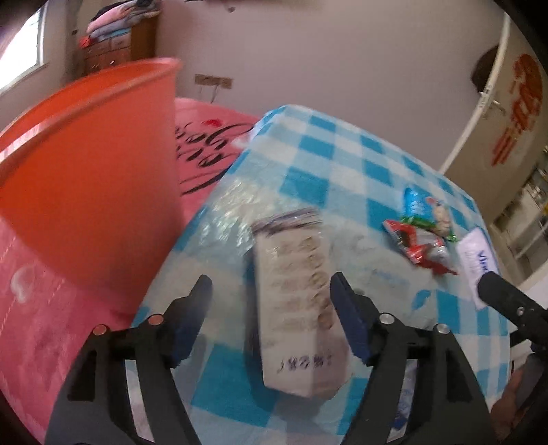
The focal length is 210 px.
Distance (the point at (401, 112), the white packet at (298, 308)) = 147.5cm.
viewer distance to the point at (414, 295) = 15.7cm.
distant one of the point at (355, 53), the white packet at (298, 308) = The point at (355, 53).
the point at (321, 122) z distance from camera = 39.5cm.
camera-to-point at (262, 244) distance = 14.6cm.
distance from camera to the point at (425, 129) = 104.3cm.
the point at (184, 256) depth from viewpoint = 16.8cm.
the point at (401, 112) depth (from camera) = 104.7cm.
